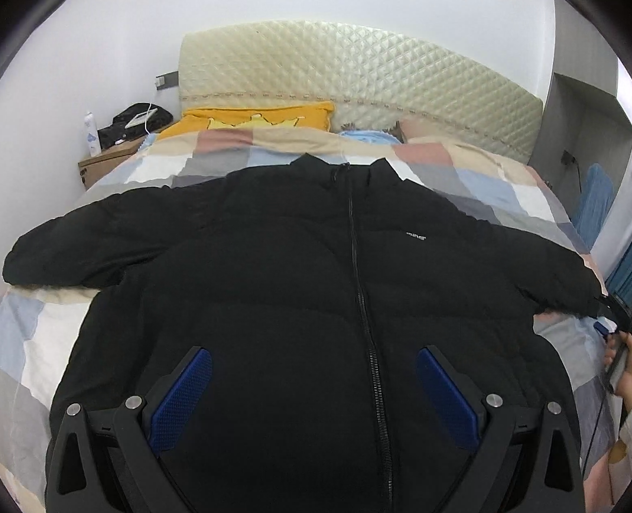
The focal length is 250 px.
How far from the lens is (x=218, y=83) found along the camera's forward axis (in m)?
0.821

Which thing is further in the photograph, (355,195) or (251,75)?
(251,75)

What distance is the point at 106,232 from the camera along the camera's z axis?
11.21 inches

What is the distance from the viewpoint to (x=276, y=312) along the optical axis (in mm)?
223

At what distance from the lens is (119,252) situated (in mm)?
264

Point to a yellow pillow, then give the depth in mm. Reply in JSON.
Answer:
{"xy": [254, 117], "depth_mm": 750}

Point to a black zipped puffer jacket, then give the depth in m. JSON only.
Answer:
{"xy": [278, 300], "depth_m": 0.233}

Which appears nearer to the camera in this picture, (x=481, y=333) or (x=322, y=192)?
(x=481, y=333)

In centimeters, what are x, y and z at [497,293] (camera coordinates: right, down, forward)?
(24.6, 4.5, 27.1)

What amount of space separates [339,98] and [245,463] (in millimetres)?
1095

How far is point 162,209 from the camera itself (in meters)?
0.330

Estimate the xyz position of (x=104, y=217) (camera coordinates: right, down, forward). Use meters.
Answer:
(-0.352, -0.073, 0.303)

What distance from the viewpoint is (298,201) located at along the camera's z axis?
0.377 m

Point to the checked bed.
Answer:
[30,337]

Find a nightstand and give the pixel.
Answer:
(111, 154)

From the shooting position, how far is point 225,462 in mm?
117

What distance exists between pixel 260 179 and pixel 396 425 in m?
0.399

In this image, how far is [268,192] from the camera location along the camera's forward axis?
1.265ft

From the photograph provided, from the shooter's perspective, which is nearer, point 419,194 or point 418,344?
point 418,344

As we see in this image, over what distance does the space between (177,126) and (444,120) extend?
1076 millimetres
